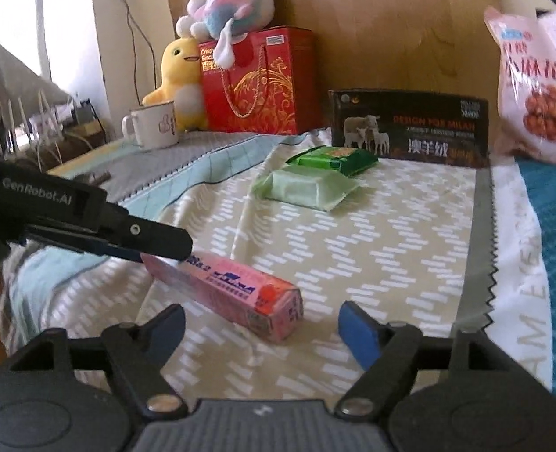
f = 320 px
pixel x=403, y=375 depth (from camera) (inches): 2.6
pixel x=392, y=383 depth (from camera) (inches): 2.5
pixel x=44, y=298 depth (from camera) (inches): 7.7
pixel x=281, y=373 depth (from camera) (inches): 5.3
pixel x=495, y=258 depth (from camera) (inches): 6.9
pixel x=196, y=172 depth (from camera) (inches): 14.0
